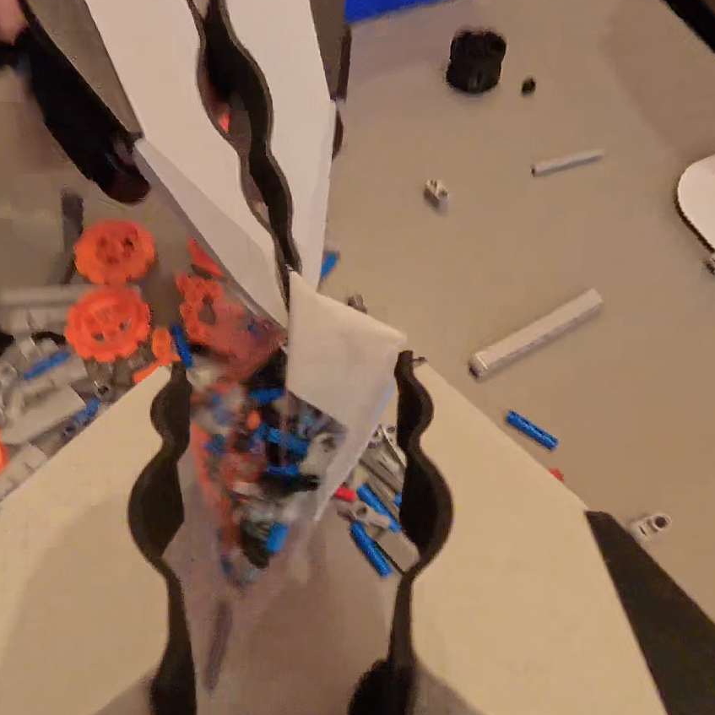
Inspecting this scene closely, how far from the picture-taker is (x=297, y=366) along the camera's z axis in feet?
0.61

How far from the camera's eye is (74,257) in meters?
0.34

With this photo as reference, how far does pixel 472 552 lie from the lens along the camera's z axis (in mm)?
86

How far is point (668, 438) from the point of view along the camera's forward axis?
299 mm

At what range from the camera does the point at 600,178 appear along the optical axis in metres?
0.38

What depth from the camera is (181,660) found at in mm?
68

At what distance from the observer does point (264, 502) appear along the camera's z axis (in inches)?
8.01

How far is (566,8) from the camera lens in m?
0.46

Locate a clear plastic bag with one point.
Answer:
(272,466)
